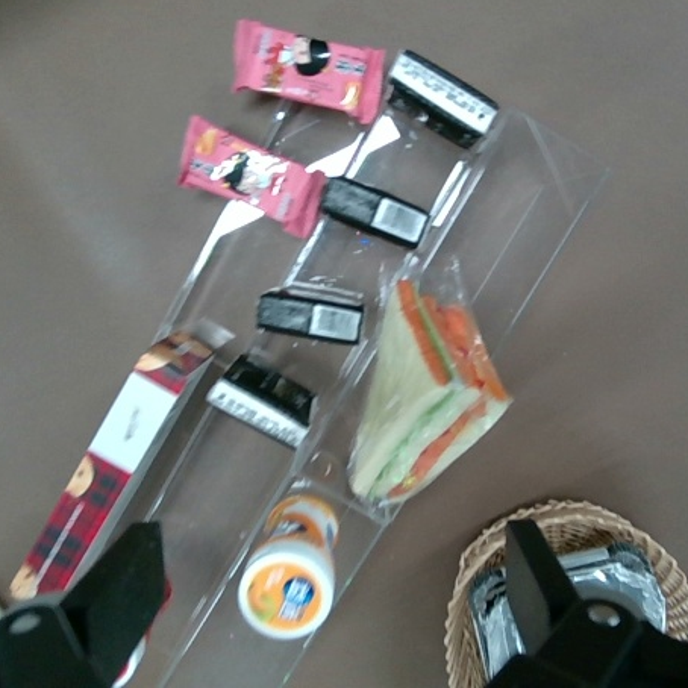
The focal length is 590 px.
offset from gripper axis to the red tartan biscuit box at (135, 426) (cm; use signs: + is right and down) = [-18, 6]
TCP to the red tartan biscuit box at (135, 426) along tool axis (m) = 0.29
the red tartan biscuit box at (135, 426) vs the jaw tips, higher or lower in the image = higher
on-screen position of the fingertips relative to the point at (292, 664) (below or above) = above
